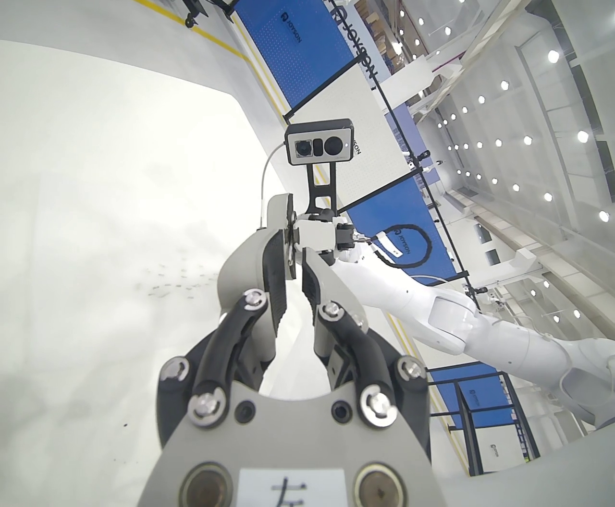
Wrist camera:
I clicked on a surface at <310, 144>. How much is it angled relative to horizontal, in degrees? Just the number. 84
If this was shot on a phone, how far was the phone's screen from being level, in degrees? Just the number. 64
